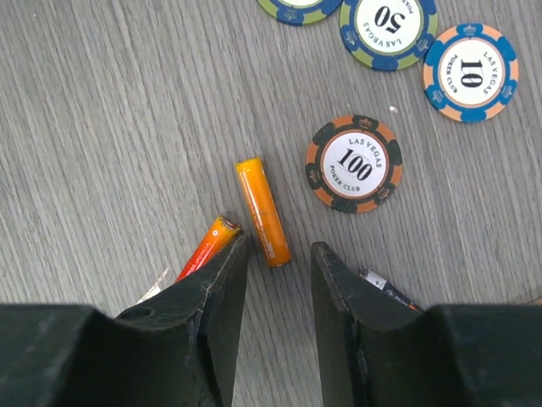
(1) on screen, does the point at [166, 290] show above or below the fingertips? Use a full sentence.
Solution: The point at [166, 290] appears below the fingertips in the image.
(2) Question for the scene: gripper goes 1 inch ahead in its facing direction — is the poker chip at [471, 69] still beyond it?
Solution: Yes.
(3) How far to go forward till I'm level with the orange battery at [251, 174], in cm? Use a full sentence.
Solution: Only counting the approach direction, the orange battery at [251, 174] is forward of the fingertip plane by 1.7 centimetres.
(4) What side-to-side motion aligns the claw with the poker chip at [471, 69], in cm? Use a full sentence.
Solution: The horizontal offset in the image from the tool tip to the poker chip at [471, 69] is 8.0 centimetres to the right.
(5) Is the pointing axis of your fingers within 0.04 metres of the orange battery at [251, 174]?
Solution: Yes.
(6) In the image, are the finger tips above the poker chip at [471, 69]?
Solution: No.
